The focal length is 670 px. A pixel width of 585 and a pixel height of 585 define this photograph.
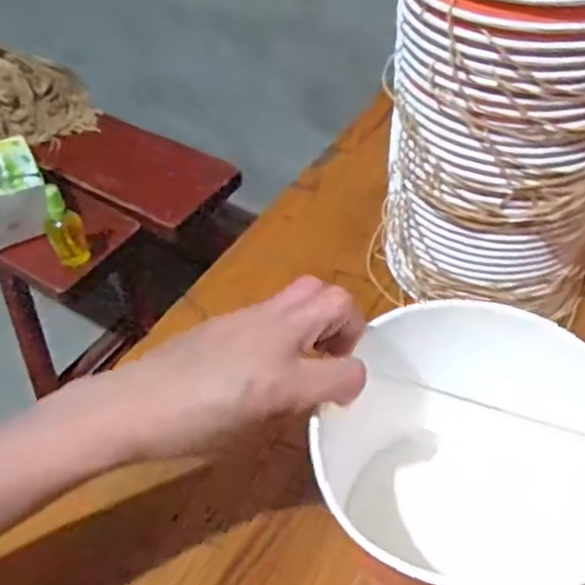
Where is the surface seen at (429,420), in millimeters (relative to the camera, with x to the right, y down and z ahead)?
(94, 88, 464)

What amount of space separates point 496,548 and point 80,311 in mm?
691

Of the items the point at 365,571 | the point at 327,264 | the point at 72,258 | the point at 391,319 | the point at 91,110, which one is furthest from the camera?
the point at 91,110

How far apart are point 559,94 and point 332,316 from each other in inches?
8.03

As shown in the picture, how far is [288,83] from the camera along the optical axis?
1088mm

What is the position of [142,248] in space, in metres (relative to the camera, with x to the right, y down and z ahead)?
(-0.216, -0.064, 0.970)

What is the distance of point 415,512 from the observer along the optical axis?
0.438 meters

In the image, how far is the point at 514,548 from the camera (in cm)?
41.3

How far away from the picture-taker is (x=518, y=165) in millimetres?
430

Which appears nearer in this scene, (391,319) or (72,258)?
(391,319)

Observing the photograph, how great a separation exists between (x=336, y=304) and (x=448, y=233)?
20.2 cm

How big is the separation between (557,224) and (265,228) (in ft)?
0.885

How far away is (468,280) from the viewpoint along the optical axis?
513mm

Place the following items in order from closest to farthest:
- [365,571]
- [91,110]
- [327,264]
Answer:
[365,571] < [327,264] < [91,110]

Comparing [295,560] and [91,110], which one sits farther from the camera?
[91,110]

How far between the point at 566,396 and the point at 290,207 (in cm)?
36.2

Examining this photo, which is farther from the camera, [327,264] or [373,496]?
[327,264]

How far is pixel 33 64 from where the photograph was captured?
1090 mm

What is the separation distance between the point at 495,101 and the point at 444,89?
0.109 feet

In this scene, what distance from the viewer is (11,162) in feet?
3.048

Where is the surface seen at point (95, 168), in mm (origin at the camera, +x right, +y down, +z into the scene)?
(-309, -195, 1055)

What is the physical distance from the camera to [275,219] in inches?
25.53

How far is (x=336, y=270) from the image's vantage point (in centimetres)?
58.5
